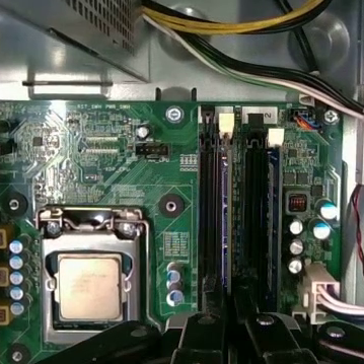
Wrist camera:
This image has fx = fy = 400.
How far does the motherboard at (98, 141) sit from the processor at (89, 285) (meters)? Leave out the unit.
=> 0.067
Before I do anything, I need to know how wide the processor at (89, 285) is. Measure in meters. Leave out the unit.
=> 0.030
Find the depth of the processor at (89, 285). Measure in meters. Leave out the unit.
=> 0.187
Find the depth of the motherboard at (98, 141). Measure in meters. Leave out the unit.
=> 0.190
